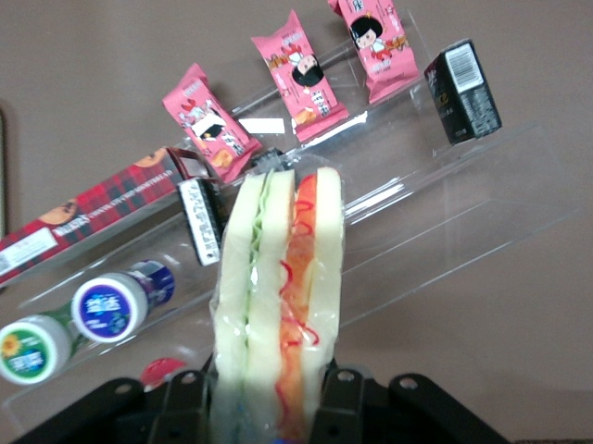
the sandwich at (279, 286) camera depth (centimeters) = 13.2
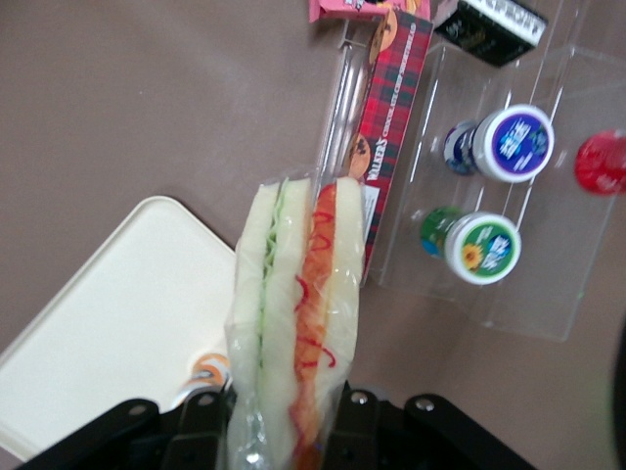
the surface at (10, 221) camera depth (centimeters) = 42.7
